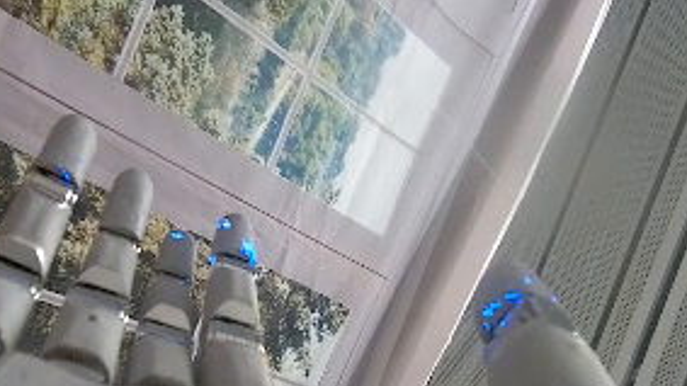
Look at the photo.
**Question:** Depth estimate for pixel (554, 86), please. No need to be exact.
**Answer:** 0.86 m

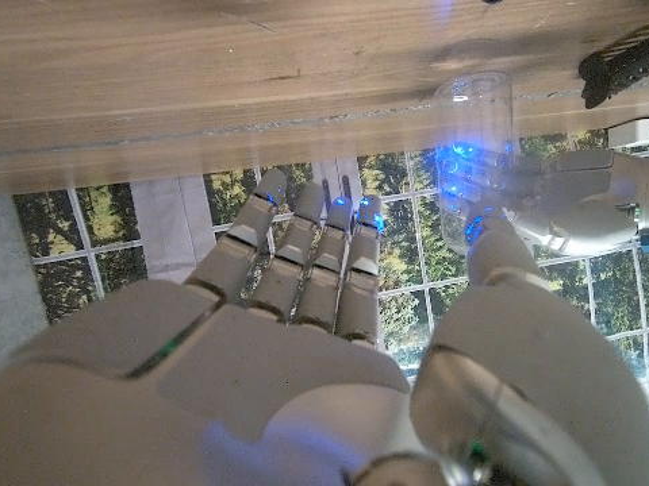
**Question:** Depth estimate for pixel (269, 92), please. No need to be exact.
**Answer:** 0.31 m

